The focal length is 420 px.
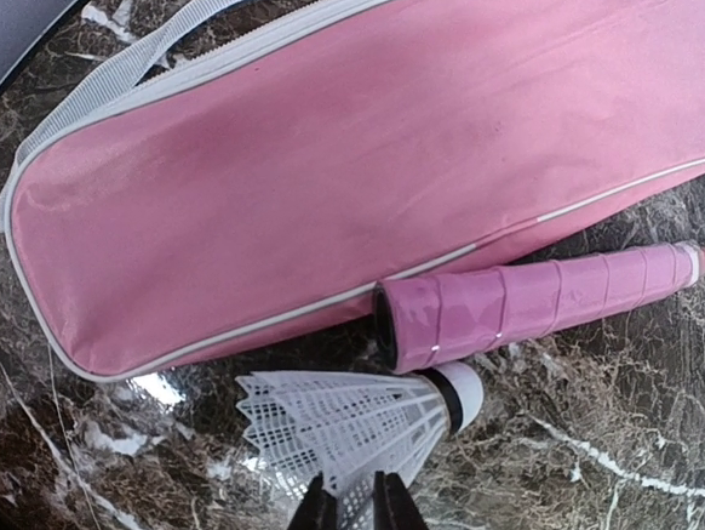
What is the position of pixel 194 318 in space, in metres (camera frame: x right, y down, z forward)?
(-0.049, 0.016, 0.121)

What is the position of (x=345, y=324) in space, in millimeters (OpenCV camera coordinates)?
(-2, 21, 146)

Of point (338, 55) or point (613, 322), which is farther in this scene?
point (613, 322)

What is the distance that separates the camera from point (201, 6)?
5.14 inches

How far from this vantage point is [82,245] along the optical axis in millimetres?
110

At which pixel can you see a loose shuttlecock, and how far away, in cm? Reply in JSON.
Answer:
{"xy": [347, 420], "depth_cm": 11.4}

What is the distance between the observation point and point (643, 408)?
0.177m

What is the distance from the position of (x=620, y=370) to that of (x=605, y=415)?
23mm

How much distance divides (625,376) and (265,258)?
180 millimetres

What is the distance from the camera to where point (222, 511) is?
0.440ft

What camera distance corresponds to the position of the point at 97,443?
12.6cm

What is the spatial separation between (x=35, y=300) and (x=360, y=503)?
0.364 ft

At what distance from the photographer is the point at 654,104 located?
17.4 cm

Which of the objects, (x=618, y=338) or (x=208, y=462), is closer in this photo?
(x=208, y=462)

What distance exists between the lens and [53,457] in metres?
0.121

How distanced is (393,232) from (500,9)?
112mm

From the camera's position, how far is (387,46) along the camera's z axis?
136mm
